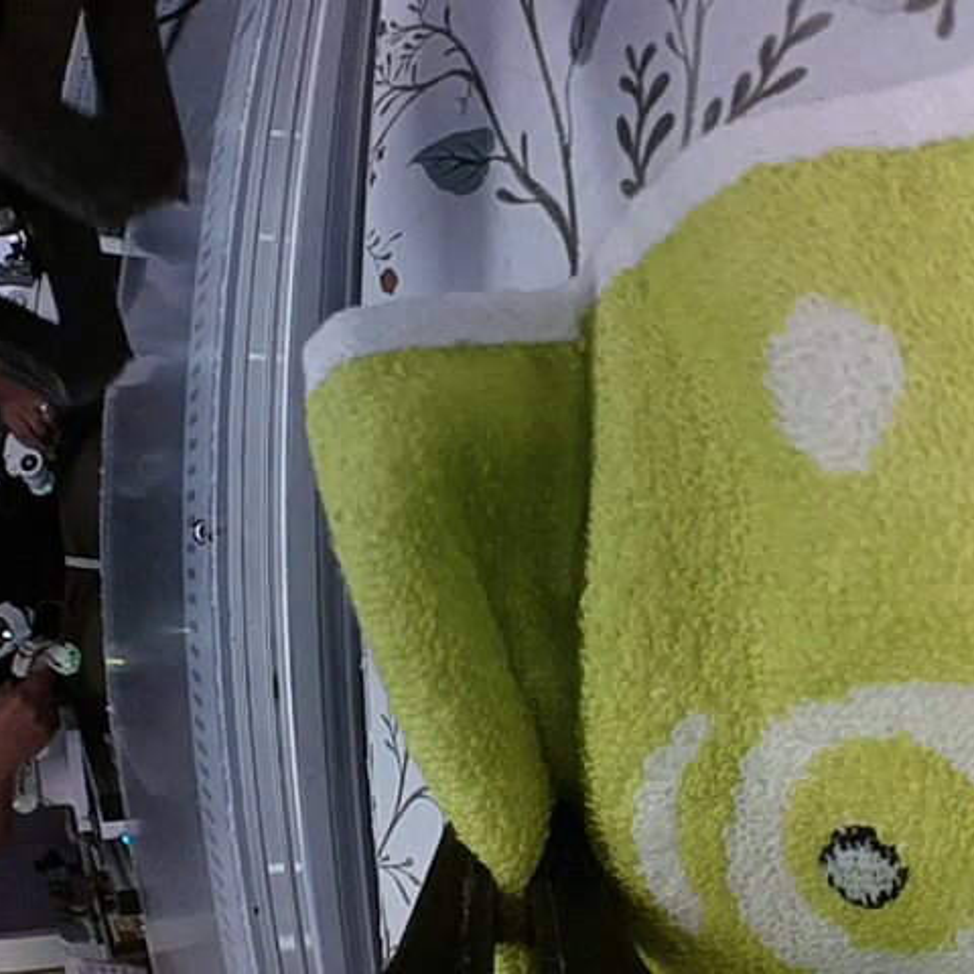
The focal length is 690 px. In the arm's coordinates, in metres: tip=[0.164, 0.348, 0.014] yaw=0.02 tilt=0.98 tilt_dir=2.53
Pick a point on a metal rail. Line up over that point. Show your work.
Metal rail: at (260, 508)
Spot straight below the gripper: (515, 835)
Error right in the image ≈ -0.140 m
Error up in the image ≈ 0.054 m
Image right, in the arm's axes = (cos(yaw), sin(yaw)) = (cos(0.02), sin(0.02)) = (1.000, 0.020)
Image up, in the arm's axes = (-sin(yaw), cos(yaw)) = (-0.020, 1.000)
Move = error right × image right + error up × image up = -0.140 × (1.000, 0.020) + 0.054 × (-0.020, 1.000) = (-0.141, 0.051) m
New position = tip + move = (0.164, 0.348) + (-0.141, 0.051) = (0.023, 0.399) m
Distance to move = √((-0.141)² + 0.051²) = 0.150 m
Lined up to begin with (within 0.02 m)? 0.150 ≥ 0.02, so no
